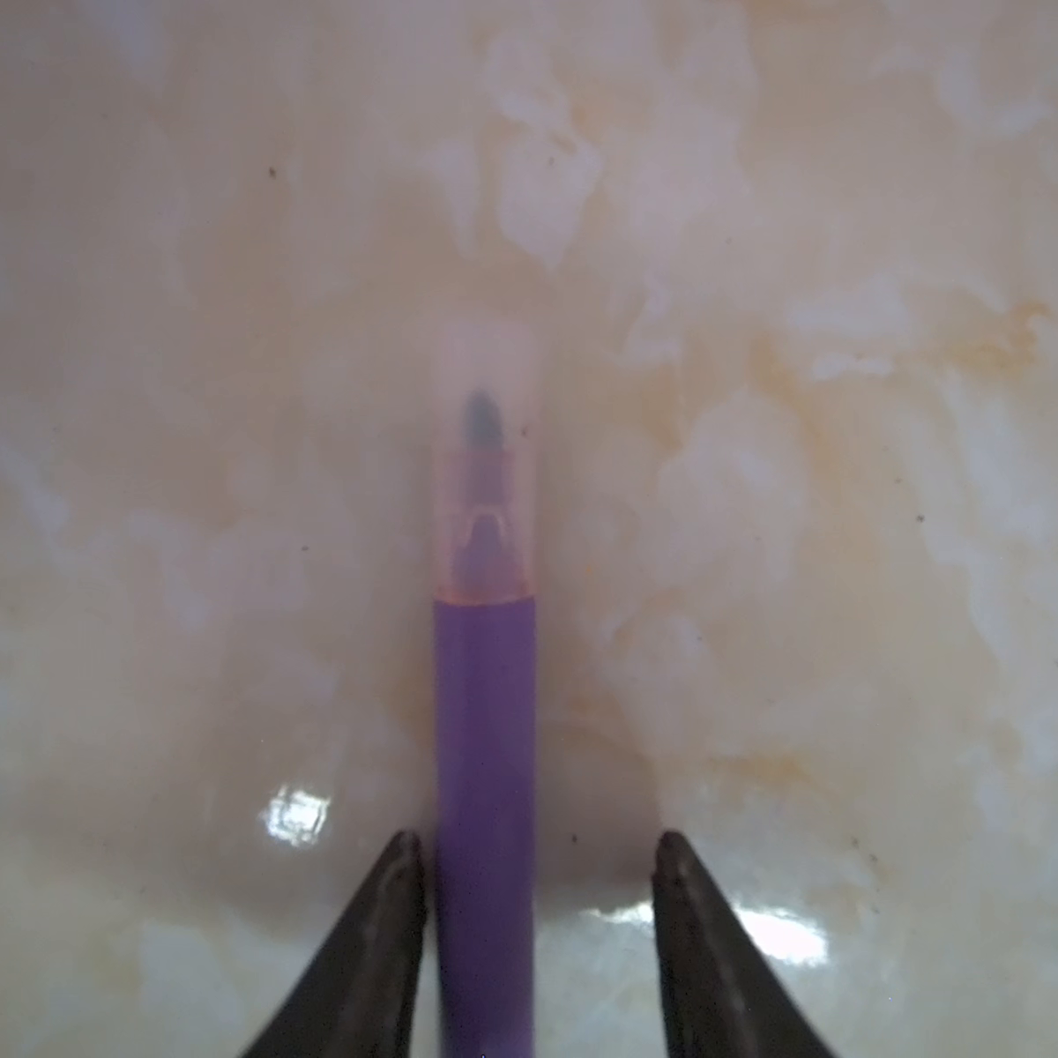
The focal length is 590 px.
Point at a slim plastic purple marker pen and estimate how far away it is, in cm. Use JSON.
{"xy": [489, 361], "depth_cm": 9.0}
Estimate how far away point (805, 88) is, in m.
0.088
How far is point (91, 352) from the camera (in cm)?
8.9
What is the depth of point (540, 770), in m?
0.097
